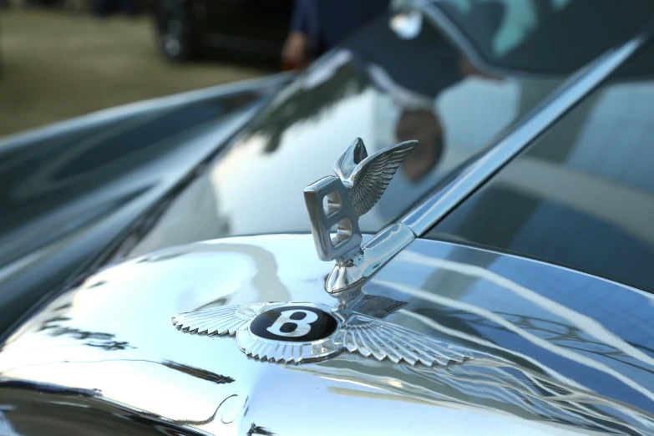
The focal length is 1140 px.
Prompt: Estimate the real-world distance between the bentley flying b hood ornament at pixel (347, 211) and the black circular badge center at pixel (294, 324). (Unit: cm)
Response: 6.7 cm

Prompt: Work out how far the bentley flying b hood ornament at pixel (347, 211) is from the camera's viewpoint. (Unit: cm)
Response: 60.3 cm

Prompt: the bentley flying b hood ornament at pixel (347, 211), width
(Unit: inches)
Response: 2.3 in

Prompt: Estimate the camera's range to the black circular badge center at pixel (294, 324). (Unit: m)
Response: 0.583 m

